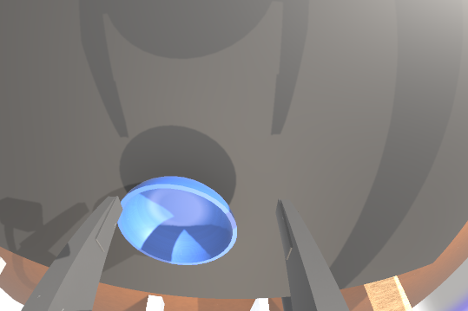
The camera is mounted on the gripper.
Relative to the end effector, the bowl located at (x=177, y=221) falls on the left.
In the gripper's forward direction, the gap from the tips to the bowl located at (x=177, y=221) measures 3.0 centimeters.
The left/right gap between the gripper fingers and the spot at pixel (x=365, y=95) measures 10.4 centimeters right.
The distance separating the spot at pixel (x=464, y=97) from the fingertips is 24.2 centimeters.
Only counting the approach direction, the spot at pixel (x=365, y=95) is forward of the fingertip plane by 3.8 centimeters.
